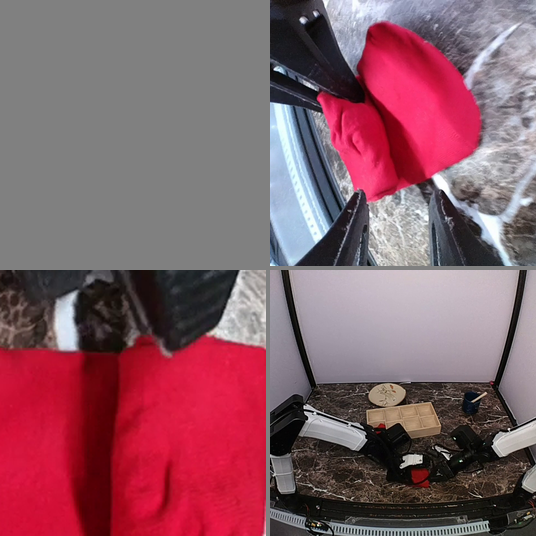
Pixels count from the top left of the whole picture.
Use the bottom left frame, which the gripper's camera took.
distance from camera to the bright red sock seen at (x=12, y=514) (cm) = 9
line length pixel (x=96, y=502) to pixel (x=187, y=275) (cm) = 5
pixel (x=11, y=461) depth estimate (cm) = 9
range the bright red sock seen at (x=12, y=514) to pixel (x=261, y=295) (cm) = 9
